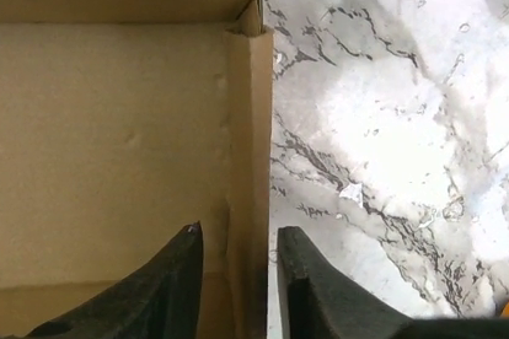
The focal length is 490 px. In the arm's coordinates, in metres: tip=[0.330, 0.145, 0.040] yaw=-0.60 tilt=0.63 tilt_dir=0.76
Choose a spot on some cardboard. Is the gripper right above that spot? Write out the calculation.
Cardboard: at (69, 46)
Spot straight below the gripper: (239, 233)
Error right in the image ≈ -0.049 m
Error up in the image ≈ 0.055 m
Image right, in the arm's axes = (cos(yaw), sin(yaw)) = (cos(-0.60), sin(-0.60)) = (0.825, -0.565)
Image up, in the arm's axes = (-sin(yaw), cos(yaw)) = (0.565, 0.825)
Move = error right * image right + error up * image up = -0.049 * (0.825, -0.565) + 0.055 * (0.565, 0.825) = (-0.009, 0.073) m
New position = tip + move = (0.330, 0.145) + (-0.009, 0.073) = (0.321, 0.218) m
Distance to move = sqrt((-0.009)^2 + 0.073^2) = 0.074 m
Lined up (within 0.02 m)? 0.074 >= 0.02, so no
